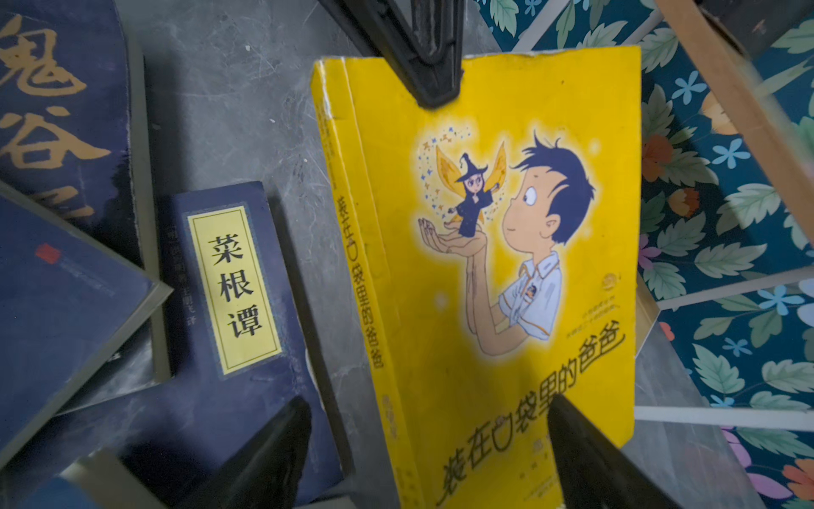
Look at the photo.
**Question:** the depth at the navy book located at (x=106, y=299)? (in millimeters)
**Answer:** 120 mm

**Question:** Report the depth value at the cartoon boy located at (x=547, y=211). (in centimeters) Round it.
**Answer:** 13 cm

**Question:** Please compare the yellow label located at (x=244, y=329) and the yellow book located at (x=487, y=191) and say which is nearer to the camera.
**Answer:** the yellow book

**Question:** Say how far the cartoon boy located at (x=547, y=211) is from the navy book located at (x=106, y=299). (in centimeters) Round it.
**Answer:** 19 cm

